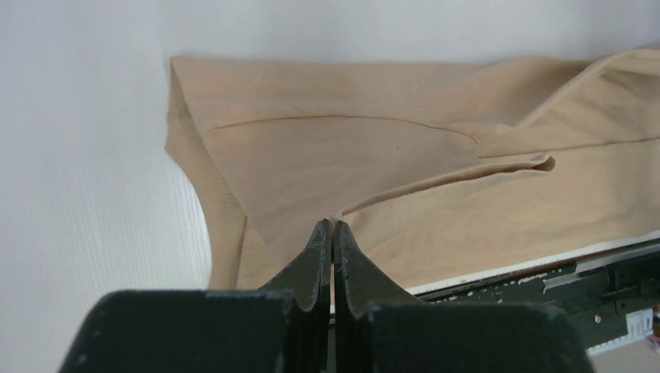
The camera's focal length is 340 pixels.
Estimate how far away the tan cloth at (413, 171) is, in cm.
36.5
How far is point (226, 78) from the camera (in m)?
0.30
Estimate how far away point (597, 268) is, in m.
0.43
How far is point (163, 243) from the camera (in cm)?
31.0
